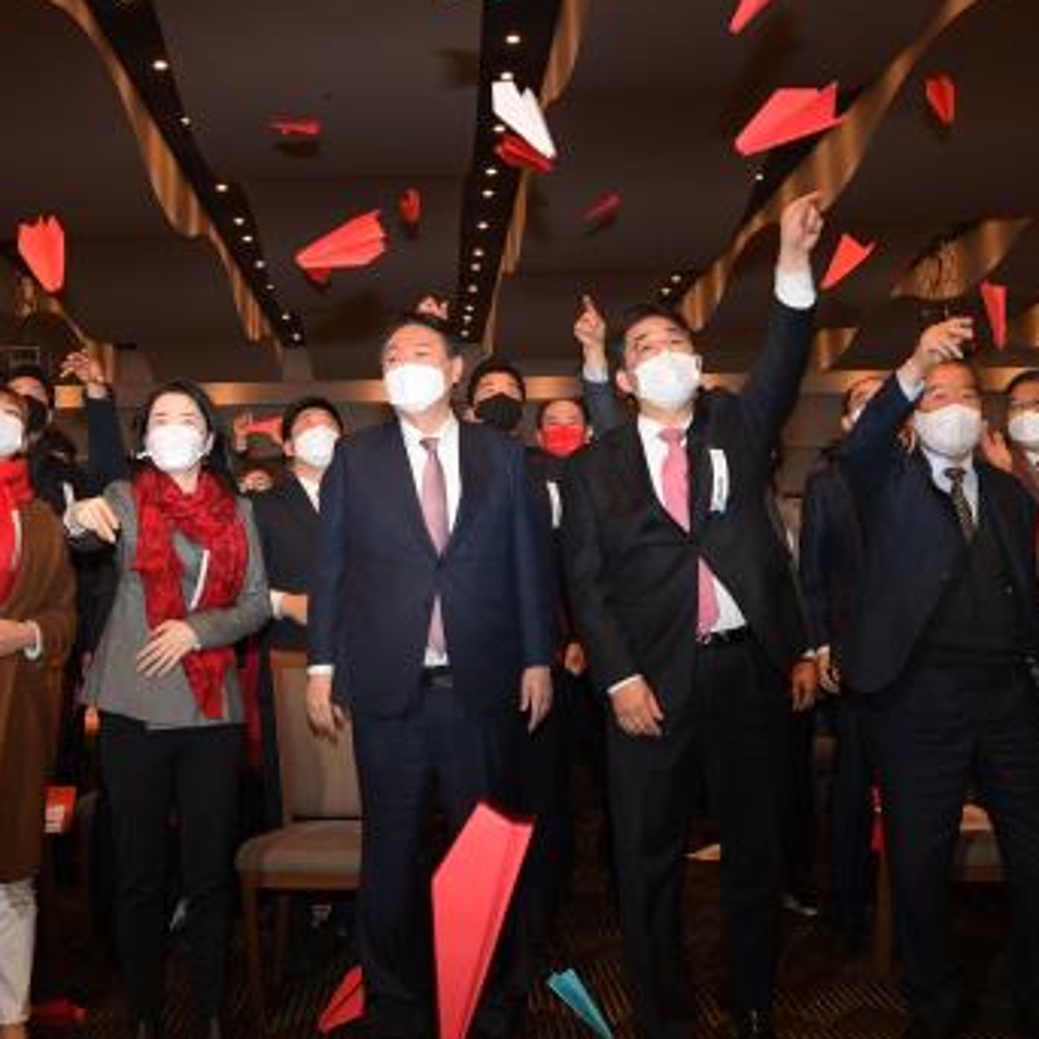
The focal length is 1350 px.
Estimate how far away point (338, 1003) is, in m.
3.402
